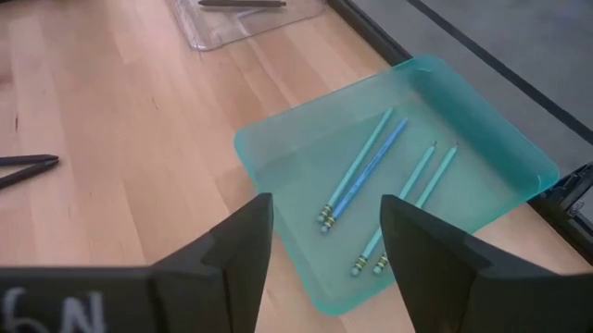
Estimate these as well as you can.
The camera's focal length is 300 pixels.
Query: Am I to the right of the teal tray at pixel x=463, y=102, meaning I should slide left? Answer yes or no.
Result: No
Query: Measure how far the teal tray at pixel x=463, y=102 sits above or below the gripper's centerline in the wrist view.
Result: Up: 5 mm
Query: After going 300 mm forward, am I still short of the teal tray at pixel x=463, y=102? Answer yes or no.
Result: No
